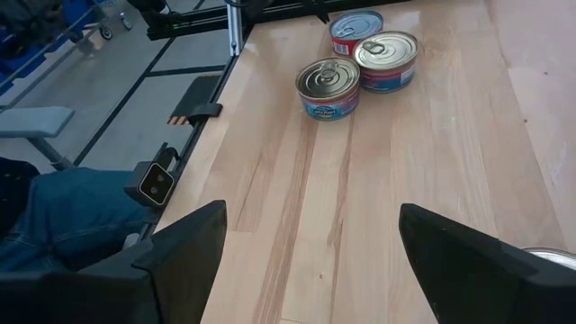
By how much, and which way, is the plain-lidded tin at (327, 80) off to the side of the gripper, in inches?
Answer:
1.5 in right
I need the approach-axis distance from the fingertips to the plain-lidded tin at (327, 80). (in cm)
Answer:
30.2 cm
